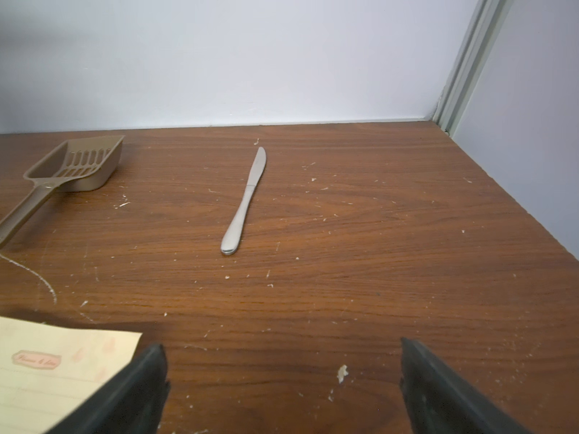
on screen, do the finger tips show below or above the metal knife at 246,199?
below

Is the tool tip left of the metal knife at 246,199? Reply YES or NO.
NO

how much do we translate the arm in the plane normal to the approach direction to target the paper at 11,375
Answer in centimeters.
19 to the left, then 9 down

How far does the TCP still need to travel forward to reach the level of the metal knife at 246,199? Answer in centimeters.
23

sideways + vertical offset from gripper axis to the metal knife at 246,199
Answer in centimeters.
3 to the left, then 3 down

